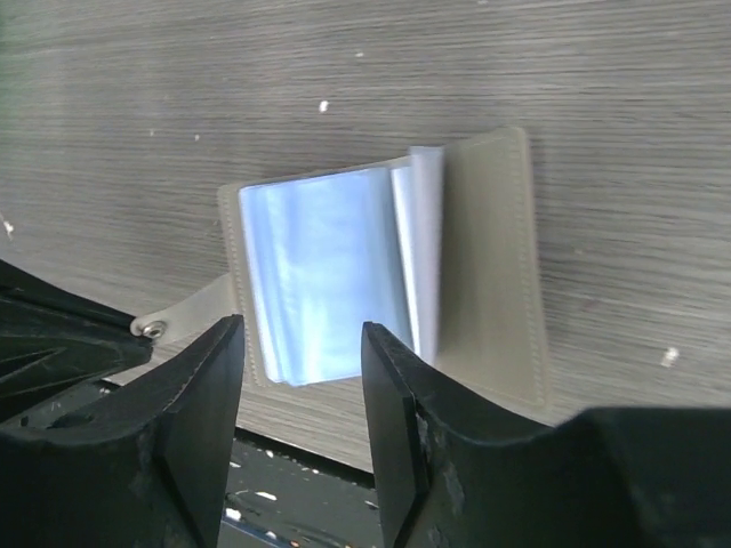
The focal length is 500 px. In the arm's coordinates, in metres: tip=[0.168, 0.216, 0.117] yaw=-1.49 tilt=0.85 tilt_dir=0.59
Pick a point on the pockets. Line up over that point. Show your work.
Pockets: at (318, 268)
Spot straight below the gripper: (400, 282)
Gap right in the picture ≈ -0.035 m
Gap up in the picture ≈ 0.007 m
Picture right, in the arm's axes = (cos(yaw), sin(yaw)) = (cos(-1.49), sin(-1.49)) = (0.081, -0.997)
Picture up, in the arm's axes = (-sin(yaw), cos(yaw)) = (0.997, 0.081)
Move = gap right × picture right + gap up × picture up = -0.035 × (0.081, -0.997) + 0.007 × (0.997, 0.081) = (0.004, 0.035) m
Goal = tip + move = (0.168, 0.216) + (0.004, 0.035) = (0.172, 0.251) m
Length of the move = √(0.004² + 0.035²) = 0.035 m
Lined up already (within 0.02 m)? 0.035 ≥ 0.02, so no
